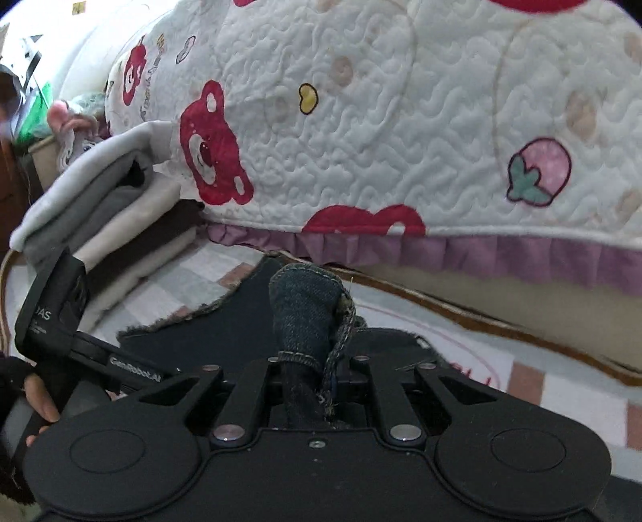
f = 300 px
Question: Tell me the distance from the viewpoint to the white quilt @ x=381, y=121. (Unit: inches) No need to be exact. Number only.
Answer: 11

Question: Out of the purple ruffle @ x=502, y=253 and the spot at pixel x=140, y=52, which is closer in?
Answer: purple ruffle @ x=502, y=253

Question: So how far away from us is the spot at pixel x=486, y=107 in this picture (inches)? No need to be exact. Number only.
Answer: 8

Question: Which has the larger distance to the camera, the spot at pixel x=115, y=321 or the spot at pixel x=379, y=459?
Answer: spot at pixel x=115, y=321

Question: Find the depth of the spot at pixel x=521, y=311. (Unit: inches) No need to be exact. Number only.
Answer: 12

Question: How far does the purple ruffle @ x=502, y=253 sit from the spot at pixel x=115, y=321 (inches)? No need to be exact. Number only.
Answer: 21

